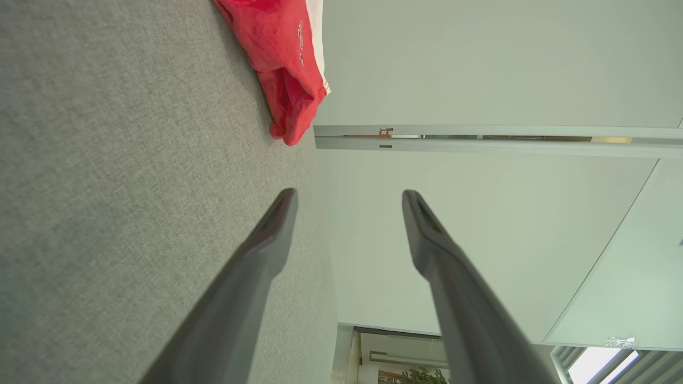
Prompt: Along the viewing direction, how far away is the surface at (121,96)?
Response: 11.7 centimeters

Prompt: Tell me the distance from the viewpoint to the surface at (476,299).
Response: 6.3 centimeters

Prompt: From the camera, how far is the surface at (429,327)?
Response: 120.3 centimeters

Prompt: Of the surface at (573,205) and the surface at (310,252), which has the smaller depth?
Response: The surface at (310,252)

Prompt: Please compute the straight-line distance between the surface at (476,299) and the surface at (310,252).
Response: 36.0 centimeters

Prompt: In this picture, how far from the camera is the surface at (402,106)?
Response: 69.7 centimeters

